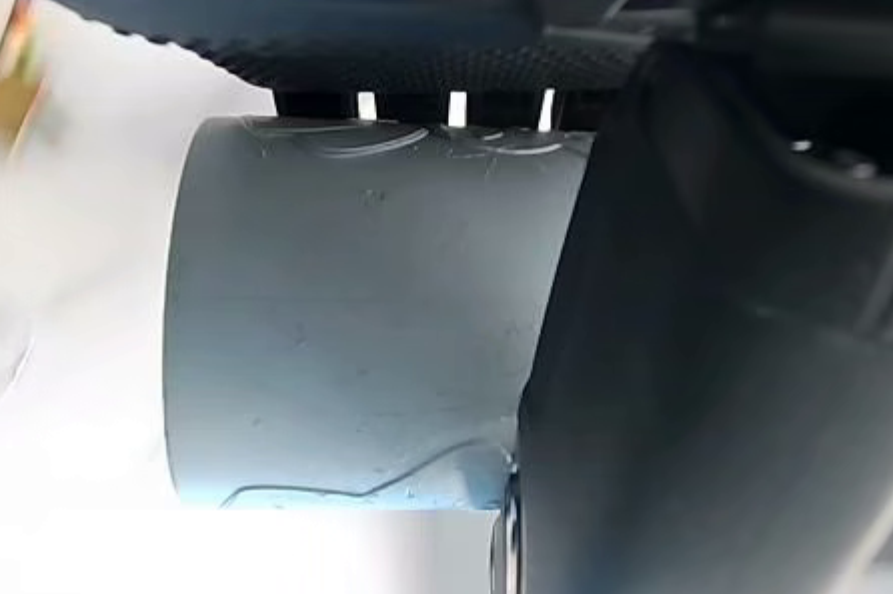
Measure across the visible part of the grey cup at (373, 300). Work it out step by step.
Physical size ~ 5.8 cm
Edge pixels: (363, 502), (383, 122)
Apparent size = sqrt((383 - 363)**2 + (502 - 122)**2) = 381 px
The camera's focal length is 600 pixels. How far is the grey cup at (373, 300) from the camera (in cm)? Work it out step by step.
Depth = focal length * physical size / apparent size = 600 * 5.8 / 381 = 9.1 cm
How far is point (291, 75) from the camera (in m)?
0.084
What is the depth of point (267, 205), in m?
0.087
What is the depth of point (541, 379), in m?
0.069
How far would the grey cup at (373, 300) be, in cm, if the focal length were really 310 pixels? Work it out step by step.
Depth = focal length * physical size / apparent size = 310 * 5.8 / 381 = 4.7 cm
